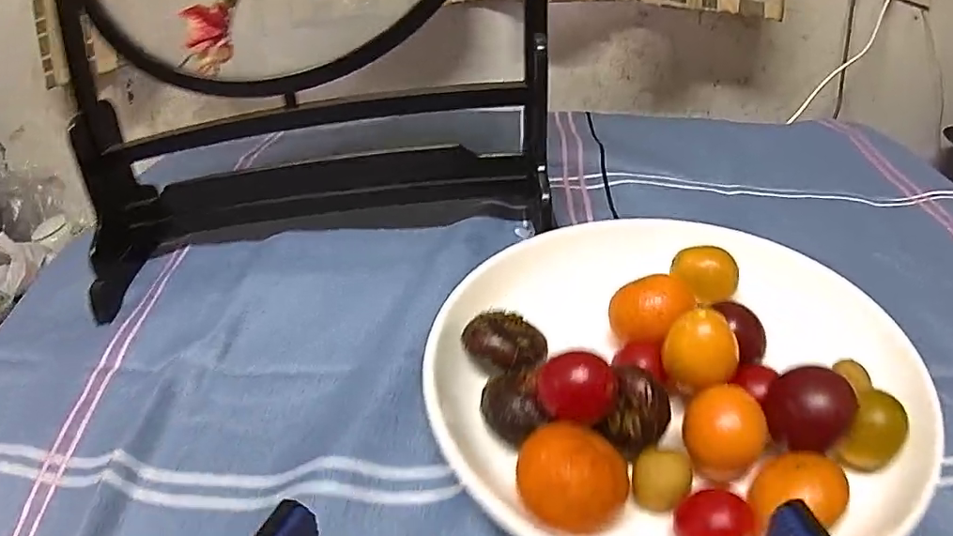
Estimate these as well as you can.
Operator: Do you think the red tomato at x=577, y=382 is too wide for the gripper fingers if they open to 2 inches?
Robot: no
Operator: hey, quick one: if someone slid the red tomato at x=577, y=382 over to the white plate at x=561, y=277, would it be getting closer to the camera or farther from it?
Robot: farther
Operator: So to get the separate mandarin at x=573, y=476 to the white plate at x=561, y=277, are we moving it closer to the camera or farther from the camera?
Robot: farther
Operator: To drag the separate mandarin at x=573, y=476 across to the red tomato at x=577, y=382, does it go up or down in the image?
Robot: up
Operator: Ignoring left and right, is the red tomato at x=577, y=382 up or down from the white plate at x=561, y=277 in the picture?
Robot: down
